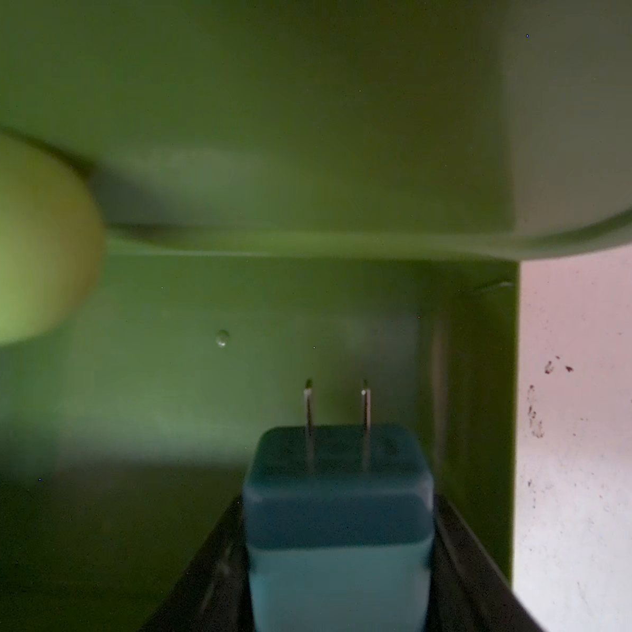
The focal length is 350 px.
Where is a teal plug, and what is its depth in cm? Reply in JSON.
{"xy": [337, 471], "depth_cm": 7.6}
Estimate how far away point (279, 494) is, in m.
0.072
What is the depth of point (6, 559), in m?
0.136
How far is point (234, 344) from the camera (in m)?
0.145
